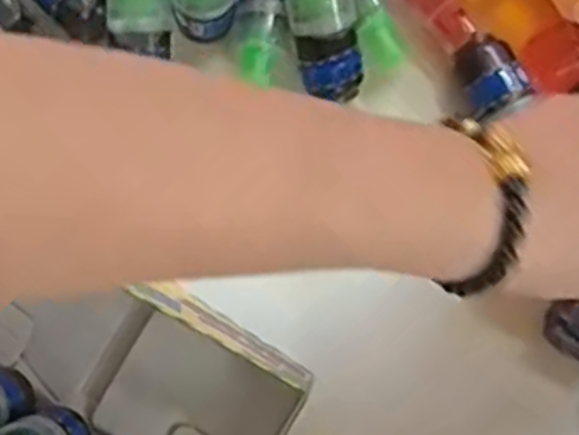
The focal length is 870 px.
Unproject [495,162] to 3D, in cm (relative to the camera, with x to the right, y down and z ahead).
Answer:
(6.8, -1.8, 29.5)

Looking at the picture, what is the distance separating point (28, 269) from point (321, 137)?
10.0cm

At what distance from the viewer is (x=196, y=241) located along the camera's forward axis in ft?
0.905

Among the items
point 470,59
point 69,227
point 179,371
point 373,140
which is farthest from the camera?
point 470,59

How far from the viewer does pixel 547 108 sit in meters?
0.349

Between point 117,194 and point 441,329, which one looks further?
point 441,329

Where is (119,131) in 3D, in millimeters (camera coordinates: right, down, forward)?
(-49, -25, 250)

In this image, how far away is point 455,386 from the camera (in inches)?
16.40

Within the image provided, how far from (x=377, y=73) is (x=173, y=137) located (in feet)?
0.664

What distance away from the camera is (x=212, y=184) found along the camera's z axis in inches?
10.62

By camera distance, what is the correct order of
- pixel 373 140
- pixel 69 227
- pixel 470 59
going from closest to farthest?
pixel 69 227 < pixel 373 140 < pixel 470 59

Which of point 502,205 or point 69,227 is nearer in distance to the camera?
point 69,227

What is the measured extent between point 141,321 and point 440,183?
0.161m

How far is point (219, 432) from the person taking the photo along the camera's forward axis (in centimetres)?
38.3

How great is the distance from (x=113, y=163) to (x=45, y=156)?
2.1 centimetres

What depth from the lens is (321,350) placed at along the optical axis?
0.404 m

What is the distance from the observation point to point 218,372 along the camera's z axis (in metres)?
0.384

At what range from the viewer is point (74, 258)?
25.9 centimetres

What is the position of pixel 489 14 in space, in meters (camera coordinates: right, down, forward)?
(0.103, -0.106, 0.461)

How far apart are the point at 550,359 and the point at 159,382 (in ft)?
0.607

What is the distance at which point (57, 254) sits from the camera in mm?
256

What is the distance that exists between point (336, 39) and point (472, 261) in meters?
0.154

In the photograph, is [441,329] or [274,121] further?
[441,329]
